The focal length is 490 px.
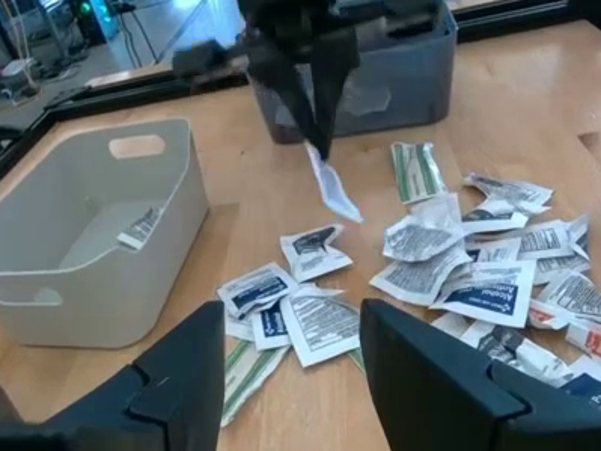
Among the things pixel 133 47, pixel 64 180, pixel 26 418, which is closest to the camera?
pixel 26 418

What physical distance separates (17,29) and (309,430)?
4.75 m

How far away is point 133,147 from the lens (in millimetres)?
428

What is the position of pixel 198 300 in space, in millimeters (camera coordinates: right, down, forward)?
(-74, 54, 343)

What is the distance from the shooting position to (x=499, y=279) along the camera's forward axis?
293 millimetres

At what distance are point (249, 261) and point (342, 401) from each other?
0.14 metres

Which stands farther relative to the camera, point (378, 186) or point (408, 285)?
point (378, 186)

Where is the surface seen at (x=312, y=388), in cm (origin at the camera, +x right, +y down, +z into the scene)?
(0.6, 9.0, 27.0)

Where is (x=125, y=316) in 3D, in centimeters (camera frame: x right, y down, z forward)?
(-11.3, 5.8, 30.3)

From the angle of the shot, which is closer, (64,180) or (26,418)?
(26,418)

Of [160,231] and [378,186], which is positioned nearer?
[160,231]

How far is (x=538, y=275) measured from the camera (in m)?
0.30

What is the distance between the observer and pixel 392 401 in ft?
0.30

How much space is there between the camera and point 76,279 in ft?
0.89

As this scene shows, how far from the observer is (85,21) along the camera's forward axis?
4.22 m

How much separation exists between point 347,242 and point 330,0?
0.16 m

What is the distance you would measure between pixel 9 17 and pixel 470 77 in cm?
456.9

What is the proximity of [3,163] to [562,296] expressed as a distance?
0.63 metres

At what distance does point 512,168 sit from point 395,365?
0.35 meters

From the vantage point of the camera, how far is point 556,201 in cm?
35.8

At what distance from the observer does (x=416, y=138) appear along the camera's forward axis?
46.5 cm

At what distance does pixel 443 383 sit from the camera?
73 millimetres

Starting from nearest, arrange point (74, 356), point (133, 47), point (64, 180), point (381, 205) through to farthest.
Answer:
point (74, 356) < point (381, 205) < point (64, 180) < point (133, 47)
